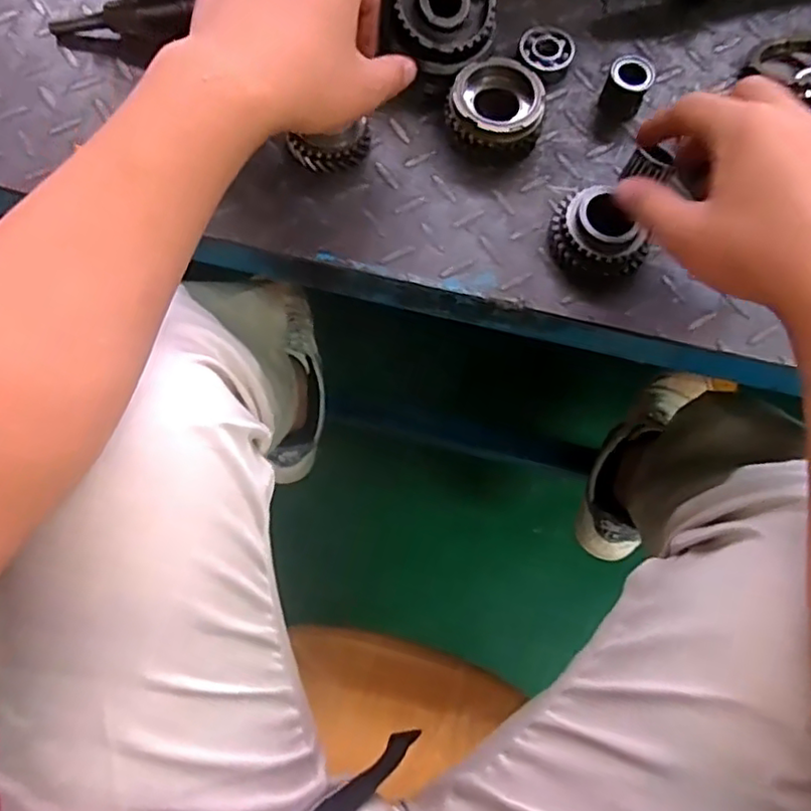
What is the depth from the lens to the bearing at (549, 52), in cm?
44.9
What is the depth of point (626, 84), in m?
0.424
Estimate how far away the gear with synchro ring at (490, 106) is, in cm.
42.2
